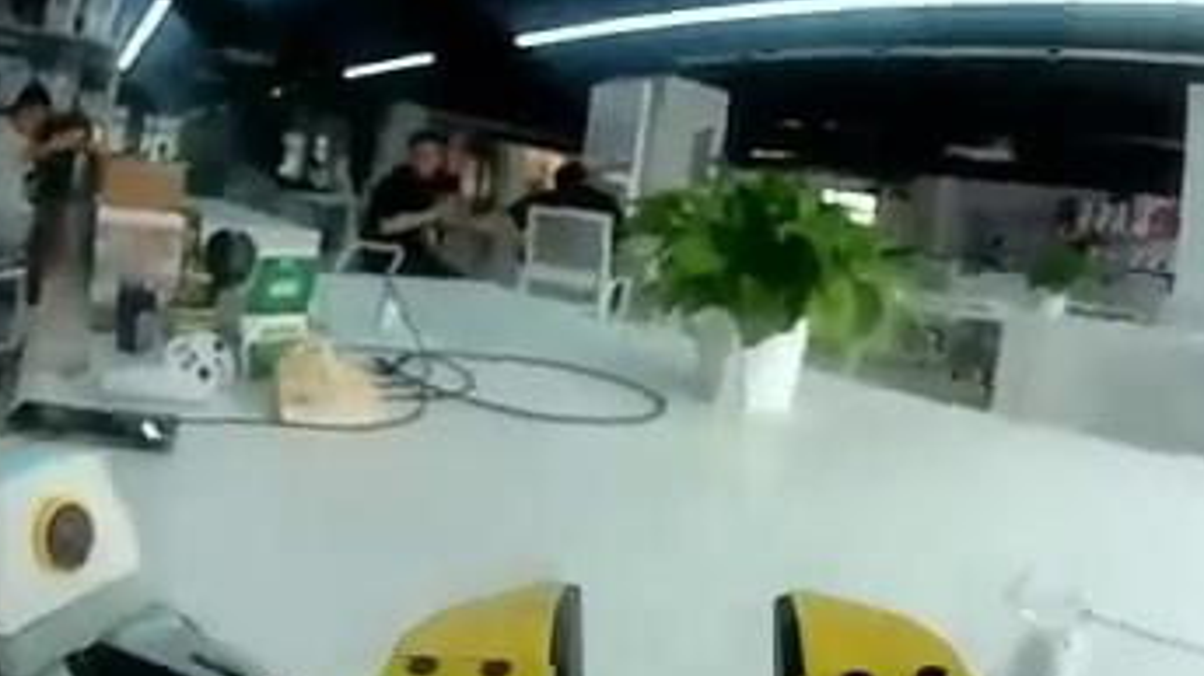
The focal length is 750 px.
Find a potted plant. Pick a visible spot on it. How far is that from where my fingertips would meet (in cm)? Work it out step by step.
Where the fingertips would meet: at (766, 544), depth ≈ 12.8 cm
Potted plant: at (761, 271), depth ≈ 90.7 cm
Forward = object depth - fingertip depth = 90.7 - 12.8 = 77.9 cm
Right of the fingertips ≈ 5.7 cm
Down from the fingertips ≈ -1.8 cm
Total distance = √(forward² + right² + down²) = √(77.9² + 5.7² + (-1.8)²) = 78.1 cm
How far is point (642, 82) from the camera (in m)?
5.465
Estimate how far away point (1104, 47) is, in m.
4.008
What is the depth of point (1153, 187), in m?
4.427
